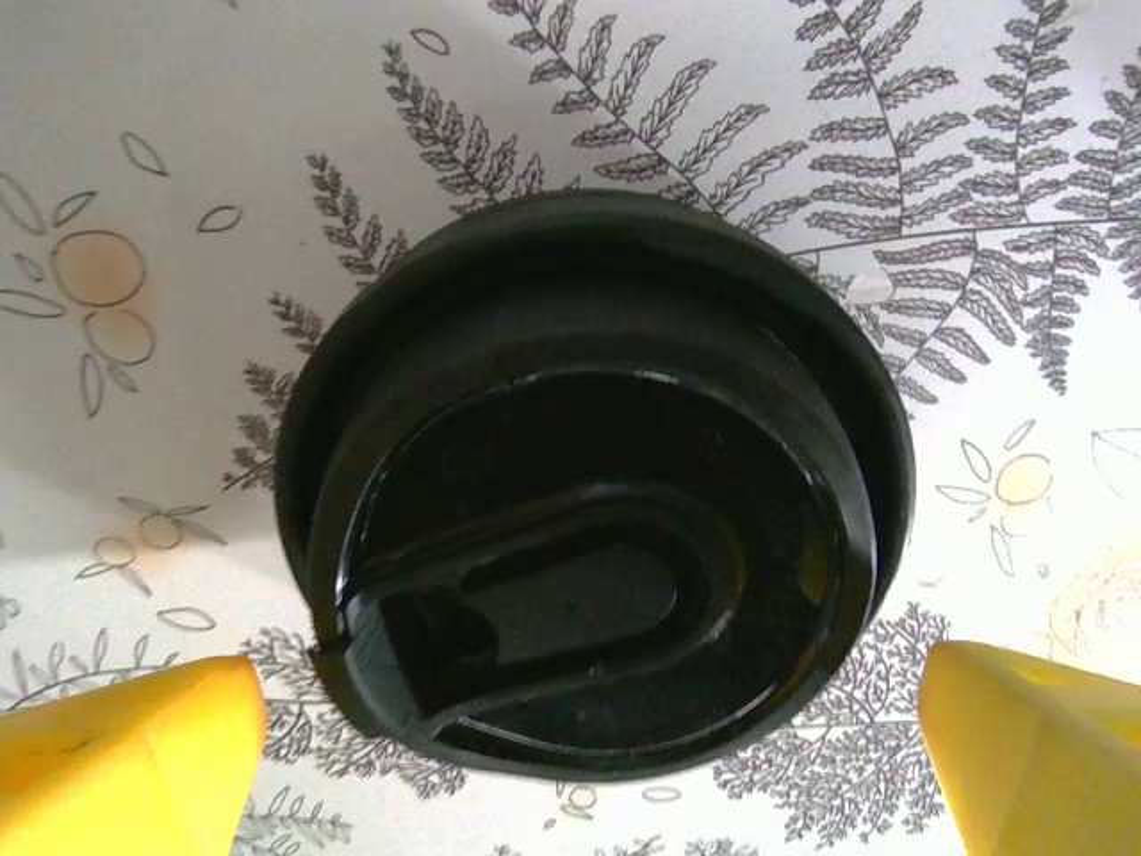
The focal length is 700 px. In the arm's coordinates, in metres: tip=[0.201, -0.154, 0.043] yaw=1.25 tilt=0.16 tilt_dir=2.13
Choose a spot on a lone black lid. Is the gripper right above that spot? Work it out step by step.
Lone black lid: at (589, 482)
Going straight down, the gripper lands at: (589, 683)
Gap right in the picture ≈ 0.000 m
Gap up in the picture ≈ 0.032 m
Picture right, in the arm's axes = (cos(yaw), sin(yaw)) = (cos(1.25), sin(1.25)) = (0.315, 0.949)
Picture up, in the arm's axes = (-sin(yaw), cos(yaw)) = (-0.949, 0.315)
Move = gap right × picture right + gap up × picture up = 0.000 × (0.315, 0.949) + 0.032 × (-0.949, 0.315) = (-0.030, 0.010) m
New position = tip + move = (0.201, -0.154) + (-0.030, 0.010) = (0.171, -0.144) m
Distance to move = √((-0.030)² + 0.010²) = 0.032 m
Lined up (within 0.02 m)? 0.032 ≥ 0.02, so no
